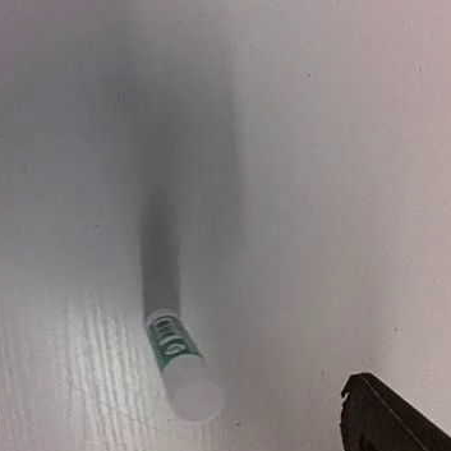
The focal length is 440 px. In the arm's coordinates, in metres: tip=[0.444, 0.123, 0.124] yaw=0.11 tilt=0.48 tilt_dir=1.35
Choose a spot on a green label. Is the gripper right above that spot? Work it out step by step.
Green label: pixel (174, 345)
Where the gripper would land: (125, 286)
Offset right in the image ≈ 0.017 m
Offset up in the image ≈ -0.016 m
Image right, in the arm's axes = (cos(yaw), sin(yaw)) = (cos(0.11), sin(0.11)) = (0.994, 0.110)
Image up, in the arm's axes = (-sin(yaw), cos(yaw)) = (-0.110, 0.994)
Move = offset right * image right + offset up * image up = 0.017 * (0.994, 0.110) + (-0.016) * (-0.110, 0.994) = (0.019, -0.014) m
Goal = tip + move = (0.444, 0.123) + (0.019, -0.014) = (0.463, 0.109) m
Length of the move = sqrt(0.019^2 + (-0.014)^2) = 0.024 m
Lined up (within 0.02 m)? 0.024 >= 0.02, so no
